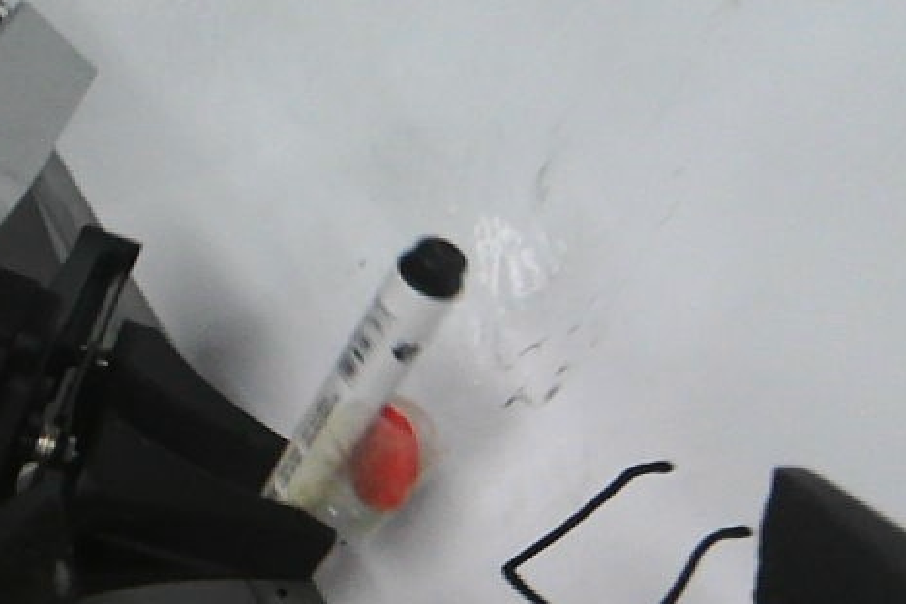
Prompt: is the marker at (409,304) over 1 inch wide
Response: No

